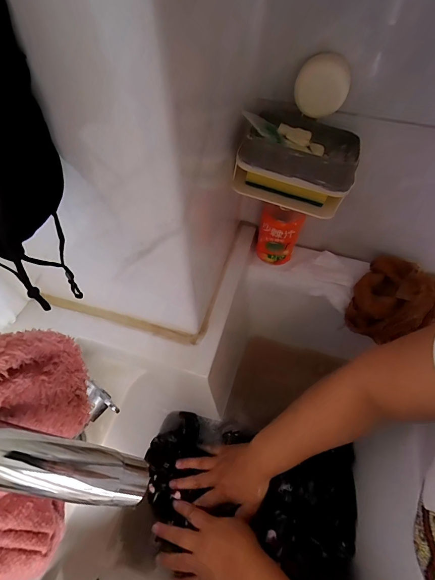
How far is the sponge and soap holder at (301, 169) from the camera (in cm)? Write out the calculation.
Edge pixels: (239, 143), (354, 181)
Real size ≈ 13.8 cm
Apparent size = √((354 - 239)² + (181 - 143)²) = 121 px
Focal length ≈ 300 px
Depth = focal length · real size / apparent size = 300 · 13.8 / 121 = 34.2 cm
